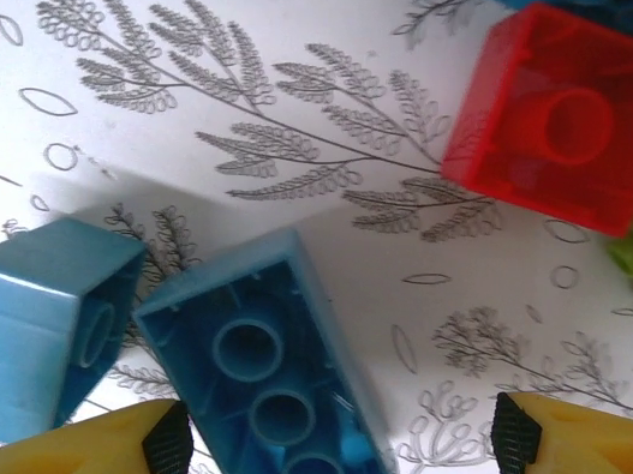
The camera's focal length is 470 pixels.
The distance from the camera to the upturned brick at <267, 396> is 9.7 cm.
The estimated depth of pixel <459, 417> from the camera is 11.8 cm.
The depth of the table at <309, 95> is 9.9 cm.
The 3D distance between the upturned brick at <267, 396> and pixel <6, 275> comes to 5.2 cm.
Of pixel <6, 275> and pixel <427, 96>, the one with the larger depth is pixel <427, 96>.
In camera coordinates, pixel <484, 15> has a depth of 9.5 cm.
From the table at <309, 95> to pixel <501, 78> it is 3.9 cm.
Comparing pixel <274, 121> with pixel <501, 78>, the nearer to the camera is pixel <501, 78>.
